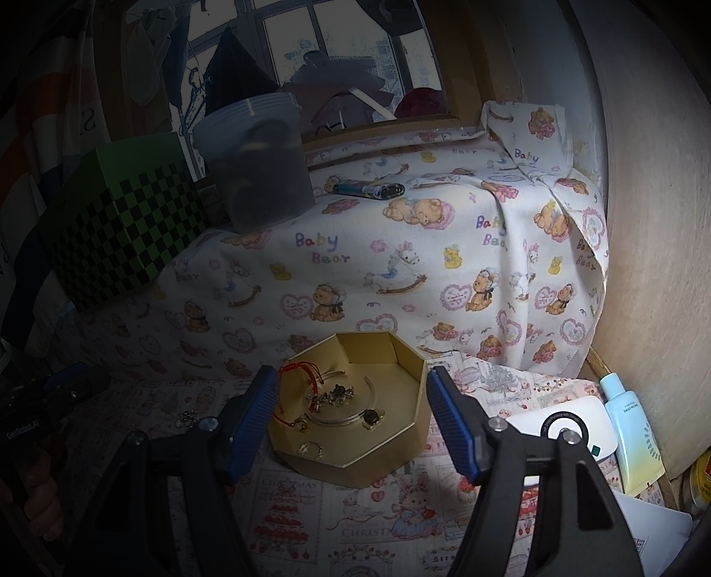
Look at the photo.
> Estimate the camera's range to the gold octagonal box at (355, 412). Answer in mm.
Maybe 202 millimeters.
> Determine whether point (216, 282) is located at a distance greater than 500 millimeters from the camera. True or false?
false
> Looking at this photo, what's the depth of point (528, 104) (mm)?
Roughly 173 millimeters from the viewpoint.
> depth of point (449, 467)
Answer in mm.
It's 150 millimeters away.
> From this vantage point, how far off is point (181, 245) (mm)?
Its depth is about 234 millimeters.
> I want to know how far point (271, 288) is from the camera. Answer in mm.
Approximately 215 millimeters.
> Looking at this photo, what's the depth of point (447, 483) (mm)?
The depth is 138 millimeters.
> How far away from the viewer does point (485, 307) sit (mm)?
219 millimeters.
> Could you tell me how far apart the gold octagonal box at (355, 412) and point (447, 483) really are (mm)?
roughly 92 millimeters
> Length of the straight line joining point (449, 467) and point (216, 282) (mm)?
It comes to 230 millimeters.
